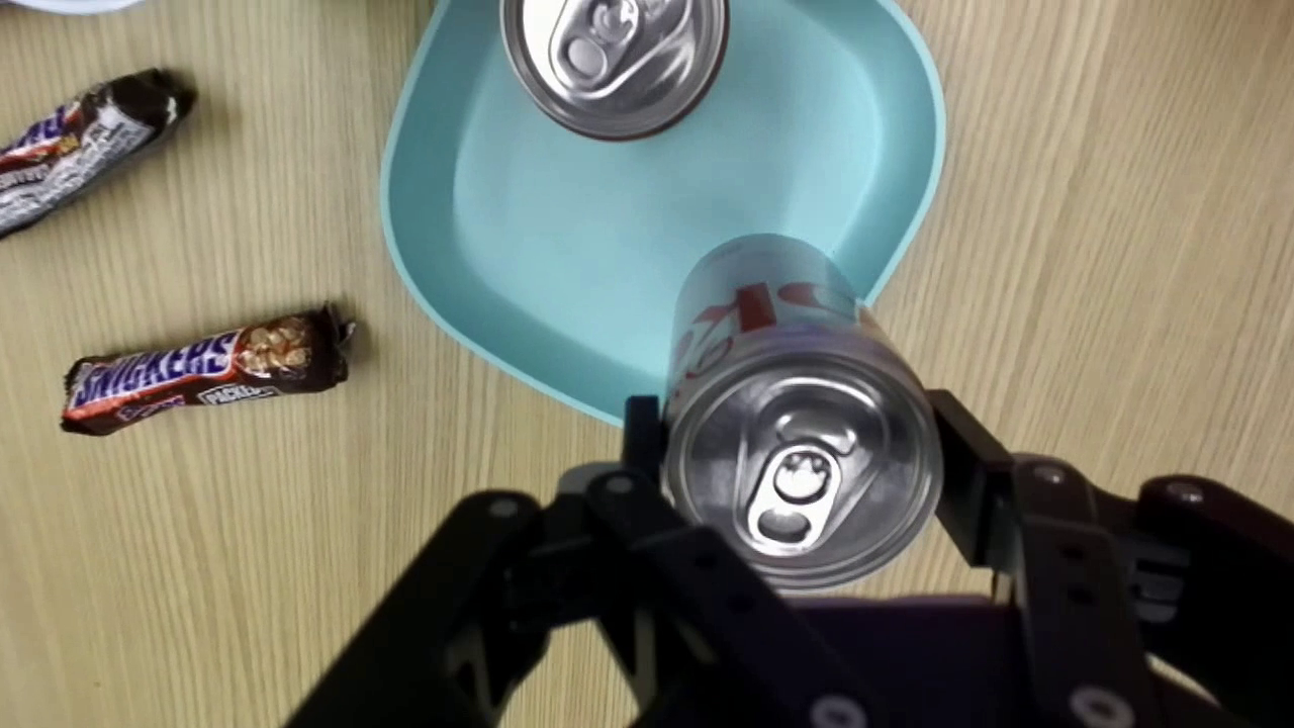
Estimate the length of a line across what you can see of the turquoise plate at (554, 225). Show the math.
Real span ≈ 20.0 cm
Edge pixels: (383, 211), (925, 211)
Apparent span = 925 - 383 = 542 px
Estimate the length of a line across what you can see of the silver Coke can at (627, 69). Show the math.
Real span ≈ 5.0 cm
Edge pixels: (514, 69), (717, 69)
Apparent span = 717 - 514 = 203 px
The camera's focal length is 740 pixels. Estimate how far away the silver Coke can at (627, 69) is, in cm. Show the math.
Distance = focal length × real span / apparent span = 740 × 5.0 / 203 = 18.2 cm
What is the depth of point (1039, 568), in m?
0.090
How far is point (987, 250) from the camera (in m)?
0.300
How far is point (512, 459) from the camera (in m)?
0.345
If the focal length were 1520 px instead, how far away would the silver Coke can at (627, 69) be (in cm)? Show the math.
Distance = focal length × real span / apparent span = 1520 × 5.0 / 203 = 37.4 cm
